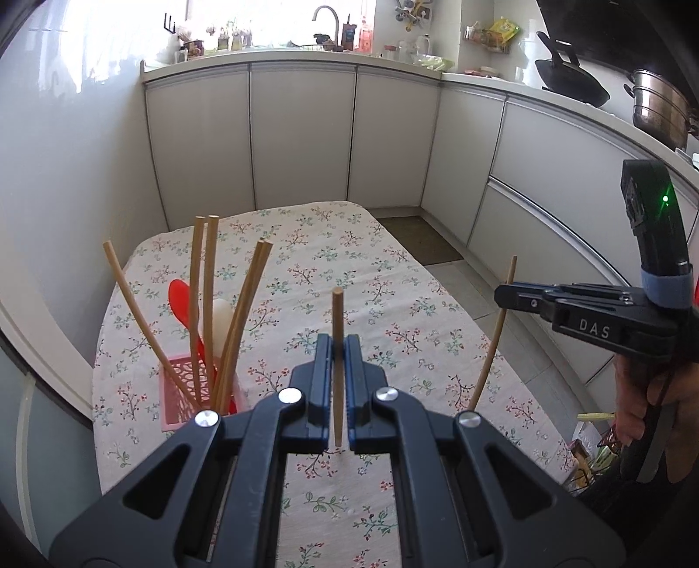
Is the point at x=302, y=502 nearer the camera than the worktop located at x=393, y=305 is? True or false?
True
